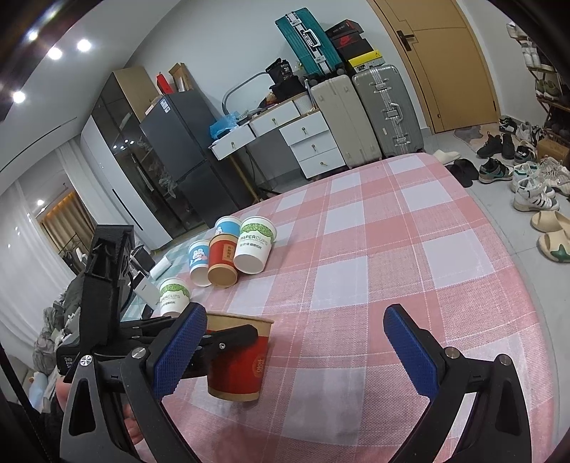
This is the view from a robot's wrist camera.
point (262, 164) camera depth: 220.2 centimeters
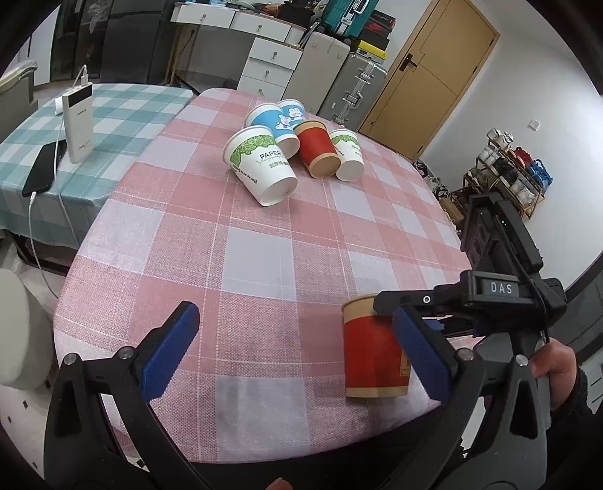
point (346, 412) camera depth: 16.0 centimeters
